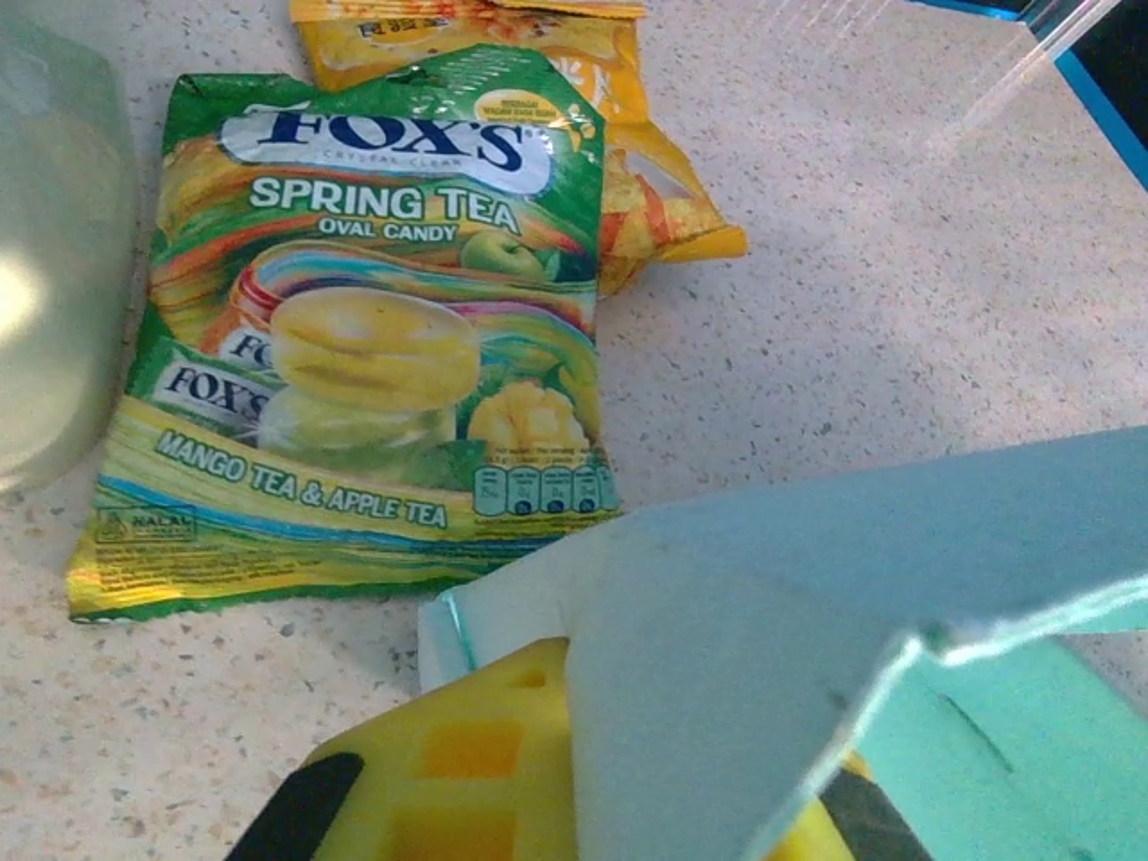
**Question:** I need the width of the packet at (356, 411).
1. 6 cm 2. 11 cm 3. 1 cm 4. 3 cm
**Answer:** 2

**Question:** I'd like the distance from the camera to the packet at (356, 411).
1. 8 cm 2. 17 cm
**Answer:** 2

